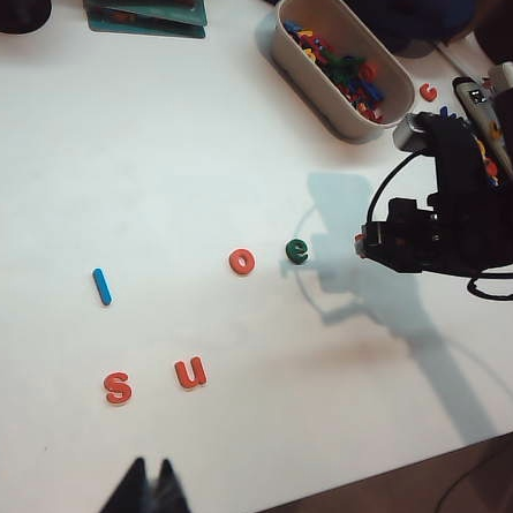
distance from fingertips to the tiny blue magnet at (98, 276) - 0.353 meters.
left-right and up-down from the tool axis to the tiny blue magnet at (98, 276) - Left: 0.081 meters, down: 0.138 meters.
